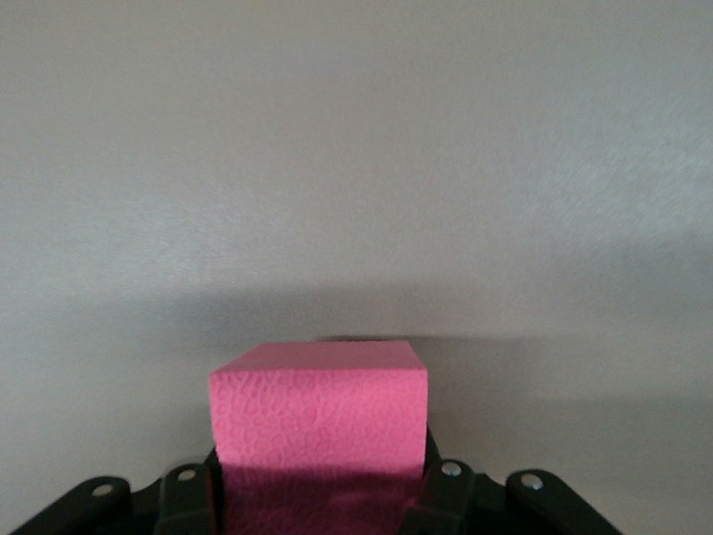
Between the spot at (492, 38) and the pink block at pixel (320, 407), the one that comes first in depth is the pink block at pixel (320, 407).
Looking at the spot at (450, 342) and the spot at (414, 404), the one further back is the spot at (450, 342).
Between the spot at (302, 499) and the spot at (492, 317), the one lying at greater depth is the spot at (492, 317).
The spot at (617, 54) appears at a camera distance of 0.17 m.
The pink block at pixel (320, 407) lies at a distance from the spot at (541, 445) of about 0.11 m.
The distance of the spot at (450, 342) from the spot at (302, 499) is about 0.09 m.
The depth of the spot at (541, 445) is 0.18 m.
